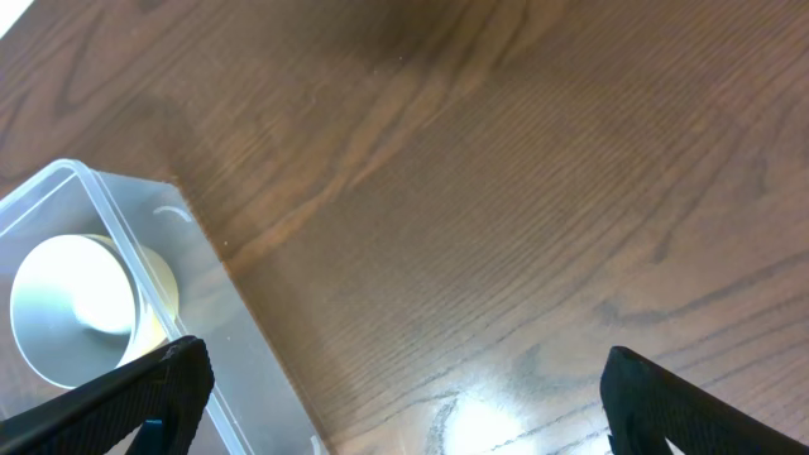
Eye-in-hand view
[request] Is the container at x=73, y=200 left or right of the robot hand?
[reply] left
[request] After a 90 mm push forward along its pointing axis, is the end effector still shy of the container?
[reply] yes
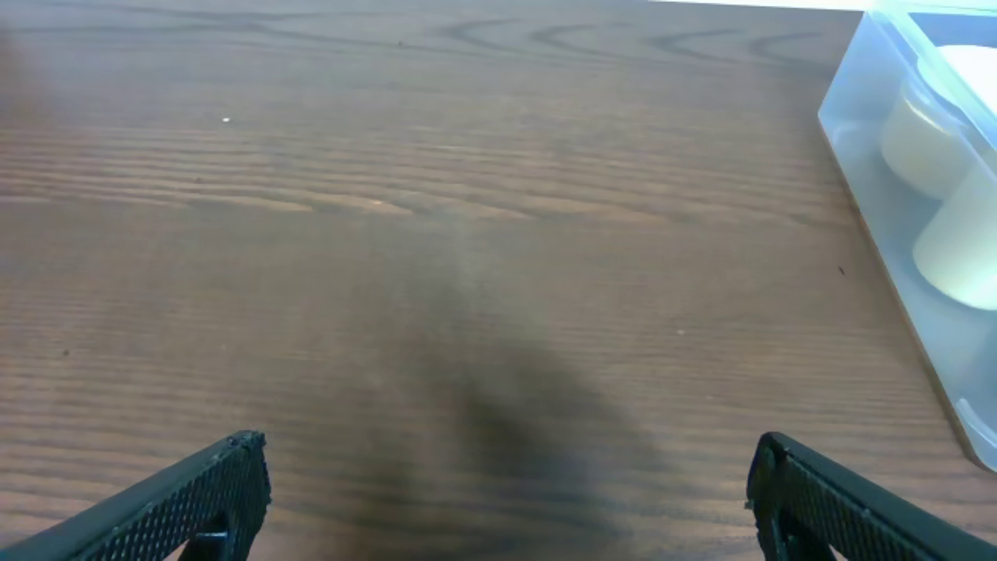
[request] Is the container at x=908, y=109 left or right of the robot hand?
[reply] right
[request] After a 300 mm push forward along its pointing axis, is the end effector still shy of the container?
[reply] no
